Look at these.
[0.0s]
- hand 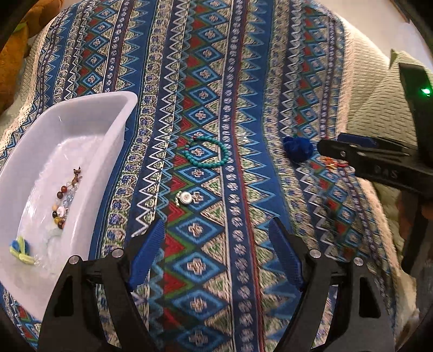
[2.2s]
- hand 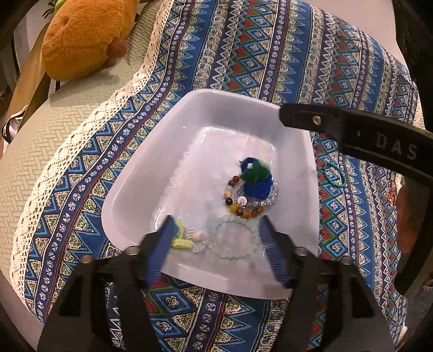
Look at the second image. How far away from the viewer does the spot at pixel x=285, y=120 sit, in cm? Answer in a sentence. The camera is 11.2cm from the spot at pixel x=285, y=120.
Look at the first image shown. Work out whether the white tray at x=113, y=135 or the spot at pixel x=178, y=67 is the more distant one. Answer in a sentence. It's the spot at pixel x=178, y=67.
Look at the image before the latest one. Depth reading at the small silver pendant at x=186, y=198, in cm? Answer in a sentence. Its depth is about 17.0cm.
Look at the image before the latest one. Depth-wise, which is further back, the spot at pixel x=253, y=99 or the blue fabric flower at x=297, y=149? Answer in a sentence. The spot at pixel x=253, y=99 is more distant.
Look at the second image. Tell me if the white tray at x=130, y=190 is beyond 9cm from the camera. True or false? true
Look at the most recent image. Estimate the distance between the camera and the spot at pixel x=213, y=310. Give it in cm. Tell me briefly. Looks like 14.0cm.
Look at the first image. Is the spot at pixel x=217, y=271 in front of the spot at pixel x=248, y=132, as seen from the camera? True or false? true
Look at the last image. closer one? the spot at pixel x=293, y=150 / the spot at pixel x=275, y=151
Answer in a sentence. The spot at pixel x=293, y=150 is in front.
